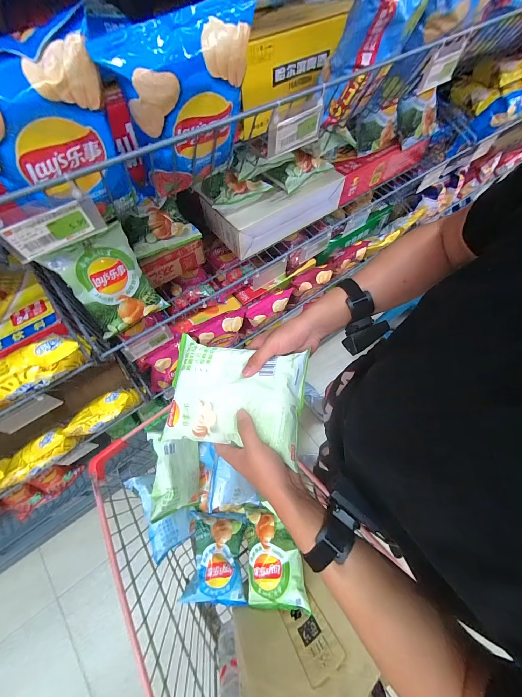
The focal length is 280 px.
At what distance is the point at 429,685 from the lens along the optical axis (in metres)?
0.23

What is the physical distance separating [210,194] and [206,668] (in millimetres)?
1055

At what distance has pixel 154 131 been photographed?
31.3cm

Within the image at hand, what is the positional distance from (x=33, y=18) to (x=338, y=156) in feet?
2.22

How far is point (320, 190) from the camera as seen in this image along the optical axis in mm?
733

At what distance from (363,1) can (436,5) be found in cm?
14.3

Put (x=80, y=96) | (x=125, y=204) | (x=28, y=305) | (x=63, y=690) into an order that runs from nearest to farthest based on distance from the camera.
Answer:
1. (x=80, y=96)
2. (x=125, y=204)
3. (x=28, y=305)
4. (x=63, y=690)

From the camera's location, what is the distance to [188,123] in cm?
32.1

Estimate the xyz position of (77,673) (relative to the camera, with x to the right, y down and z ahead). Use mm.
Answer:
(-643, 1136, 971)

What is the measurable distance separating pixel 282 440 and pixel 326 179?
0.69 meters

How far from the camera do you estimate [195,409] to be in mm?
392

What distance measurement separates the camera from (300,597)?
61.0 centimetres

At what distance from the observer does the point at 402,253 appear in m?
0.39

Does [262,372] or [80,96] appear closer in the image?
[80,96]

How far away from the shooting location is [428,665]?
0.24 meters

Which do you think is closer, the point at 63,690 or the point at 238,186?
the point at 238,186

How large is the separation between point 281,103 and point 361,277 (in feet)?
0.81

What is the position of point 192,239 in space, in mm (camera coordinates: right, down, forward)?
(-168, -267, 682)

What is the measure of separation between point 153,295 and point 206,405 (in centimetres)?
36.4

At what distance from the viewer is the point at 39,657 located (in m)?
0.97

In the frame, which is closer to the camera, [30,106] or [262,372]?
[30,106]

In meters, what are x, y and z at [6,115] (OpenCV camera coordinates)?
(-0.215, -0.196, 0.234)

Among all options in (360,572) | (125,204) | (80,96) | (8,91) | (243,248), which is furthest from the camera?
(243,248)
